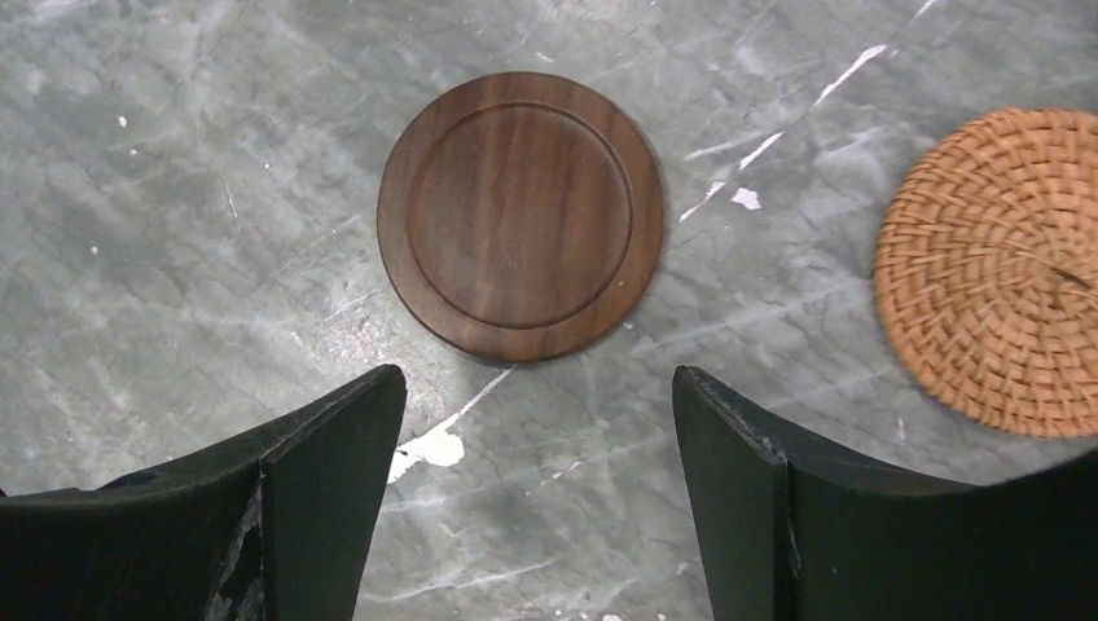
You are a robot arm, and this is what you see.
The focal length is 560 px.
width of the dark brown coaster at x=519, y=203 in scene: 0.089 m
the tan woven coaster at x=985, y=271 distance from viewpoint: 0.165 m
